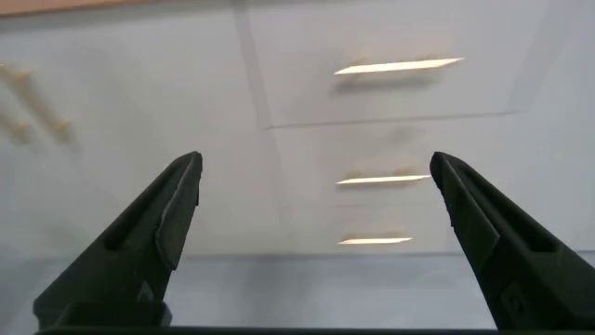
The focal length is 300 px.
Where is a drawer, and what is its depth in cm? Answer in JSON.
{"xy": [314, 35], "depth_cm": 41.2}
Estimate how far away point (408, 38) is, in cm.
41.2
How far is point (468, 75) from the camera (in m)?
0.45
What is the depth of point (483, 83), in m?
0.46
